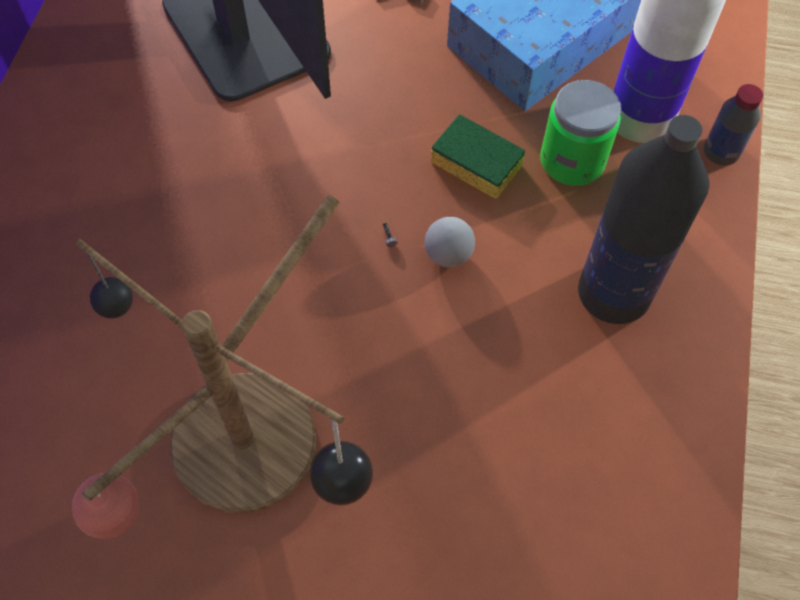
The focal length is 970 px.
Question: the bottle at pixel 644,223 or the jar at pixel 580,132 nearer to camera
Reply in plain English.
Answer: It looks like the bottle is nearer.

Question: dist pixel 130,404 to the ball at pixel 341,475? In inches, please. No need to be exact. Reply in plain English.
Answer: Straight line: 14 inches.

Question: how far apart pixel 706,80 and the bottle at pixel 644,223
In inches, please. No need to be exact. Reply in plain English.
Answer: That's roughly 18 inches.

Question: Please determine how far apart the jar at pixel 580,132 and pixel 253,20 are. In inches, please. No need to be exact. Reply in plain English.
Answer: It comes to 20 inches.

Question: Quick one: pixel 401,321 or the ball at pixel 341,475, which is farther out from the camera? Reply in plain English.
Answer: Pixel 401,321 lies farther out.

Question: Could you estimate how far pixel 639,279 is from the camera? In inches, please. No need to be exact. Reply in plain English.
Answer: Pixel 639,279 sits about 41 inches away.

